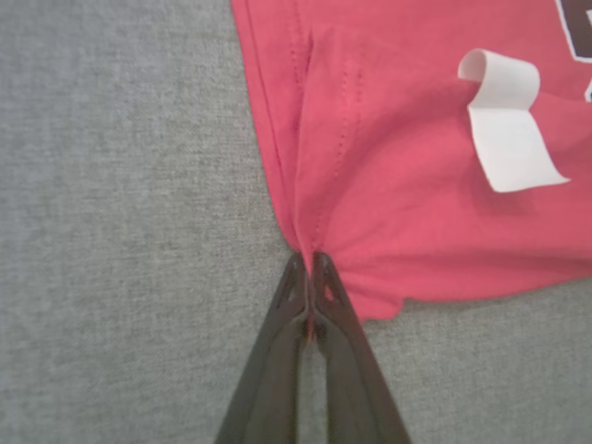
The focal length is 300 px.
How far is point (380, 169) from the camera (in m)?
0.101
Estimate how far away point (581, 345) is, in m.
0.124
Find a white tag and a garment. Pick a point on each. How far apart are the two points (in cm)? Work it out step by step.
White tag: at (520, 168), depth ≈ 10.1 cm
Garment: at (385, 201), depth ≈ 10.1 cm
Difference across the image ≈ 4.8 cm
Depth difference = 10.1 - 10.1 = 0.0 cm
Total distance = √(difference across the image² + depth difference²) = √(4.8² + 0.0²) = 4.8 cm
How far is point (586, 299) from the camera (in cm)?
12.5
